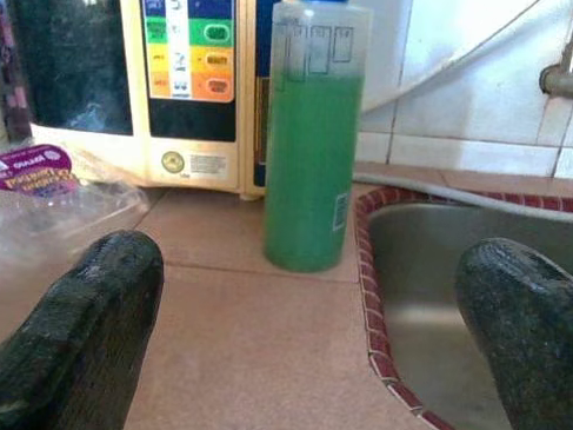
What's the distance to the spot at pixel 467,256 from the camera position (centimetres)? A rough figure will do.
approximately 10 cm

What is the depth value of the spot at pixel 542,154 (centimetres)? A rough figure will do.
approximately 53 cm

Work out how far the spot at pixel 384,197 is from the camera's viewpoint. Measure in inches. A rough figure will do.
approximately 18 in

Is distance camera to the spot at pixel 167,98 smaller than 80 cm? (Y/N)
Y

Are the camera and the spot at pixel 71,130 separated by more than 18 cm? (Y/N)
Y

